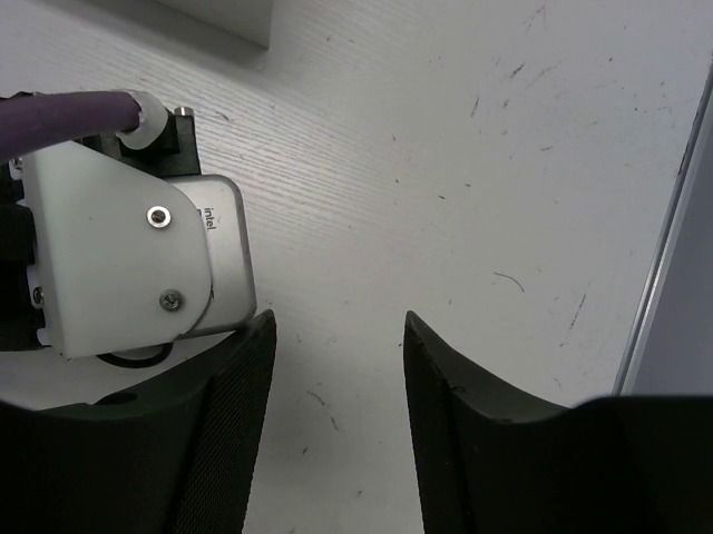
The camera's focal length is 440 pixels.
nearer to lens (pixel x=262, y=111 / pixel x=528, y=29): pixel x=262, y=111
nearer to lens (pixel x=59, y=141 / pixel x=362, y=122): pixel x=59, y=141
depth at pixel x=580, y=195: 0.332 meters
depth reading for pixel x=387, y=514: 0.306 meters
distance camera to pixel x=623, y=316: 0.346 meters
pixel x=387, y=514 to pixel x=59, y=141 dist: 0.308 meters
